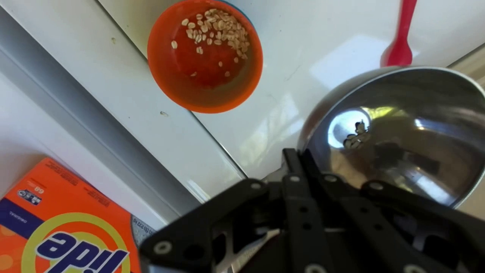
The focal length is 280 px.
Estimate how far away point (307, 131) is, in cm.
16.5
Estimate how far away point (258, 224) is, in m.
0.123
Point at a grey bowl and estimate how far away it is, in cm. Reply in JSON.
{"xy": [405, 156], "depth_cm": 19.4}
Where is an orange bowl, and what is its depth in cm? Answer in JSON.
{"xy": [207, 77], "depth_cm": 34.1}
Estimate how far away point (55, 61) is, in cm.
40.5
